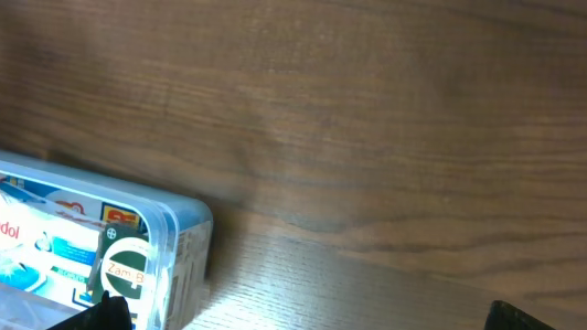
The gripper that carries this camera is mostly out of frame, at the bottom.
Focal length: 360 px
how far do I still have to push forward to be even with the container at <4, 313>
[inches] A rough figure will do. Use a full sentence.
Along the tool axis, the container at <4, 313> sits beyond the tool tip by 7 in.
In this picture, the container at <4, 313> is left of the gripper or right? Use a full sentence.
To reach the container at <4, 313>, the hand has to go left.
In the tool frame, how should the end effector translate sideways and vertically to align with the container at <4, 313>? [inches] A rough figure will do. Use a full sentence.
In the tool frame, pointing the fingers straight at the container at <4, 313> calls for a shift of 11 in to the left and 6 in down.
